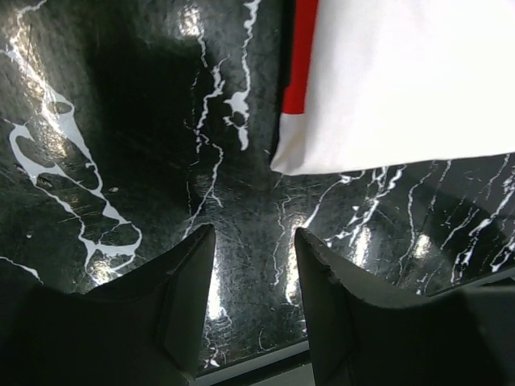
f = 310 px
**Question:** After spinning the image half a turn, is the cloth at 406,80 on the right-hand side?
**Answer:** no

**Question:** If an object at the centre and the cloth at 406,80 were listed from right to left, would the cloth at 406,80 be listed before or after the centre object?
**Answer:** before

